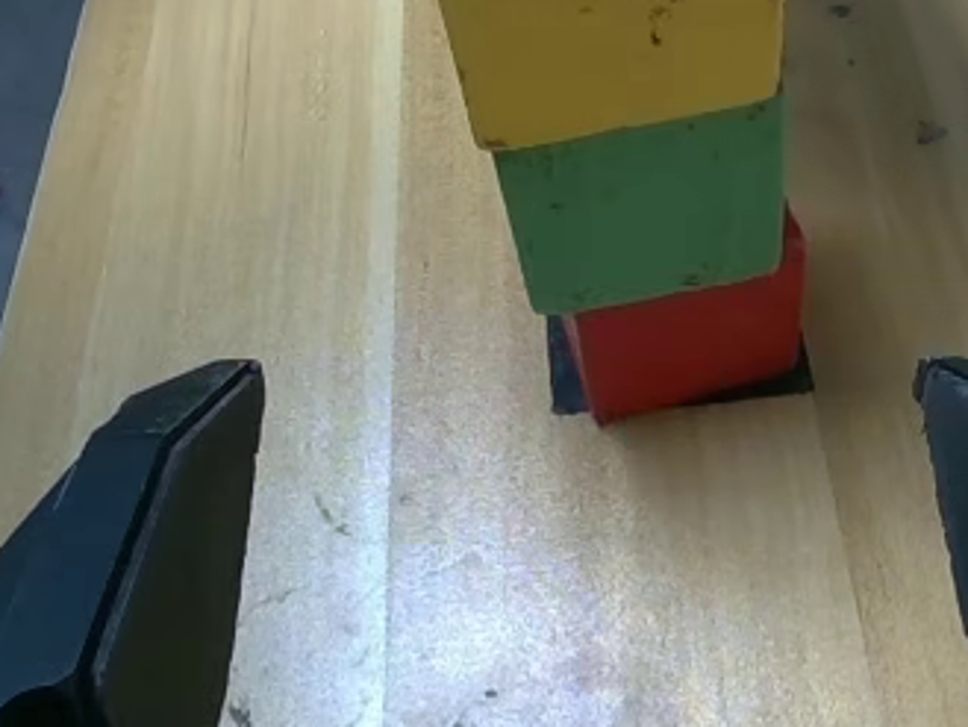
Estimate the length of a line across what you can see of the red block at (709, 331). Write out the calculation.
True size ≈ 4.3 cm
Endpoints: (583, 392), (806, 285)
Apparent size = √((806 - 583)² + (392 - 285)²) = 247 px
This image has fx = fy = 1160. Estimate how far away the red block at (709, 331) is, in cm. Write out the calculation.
Distance from the camera = focal length · true size / apparent size = 1160 · 4.3 / 247 = 20.2 cm
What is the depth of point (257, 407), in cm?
12.2
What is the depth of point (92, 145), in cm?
28.6
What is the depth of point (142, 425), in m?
0.10
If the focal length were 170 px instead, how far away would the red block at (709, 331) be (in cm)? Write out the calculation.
Distance from the camera = focal length · true size / apparent size = 170 · 4.3 / 247 = 3.0 cm
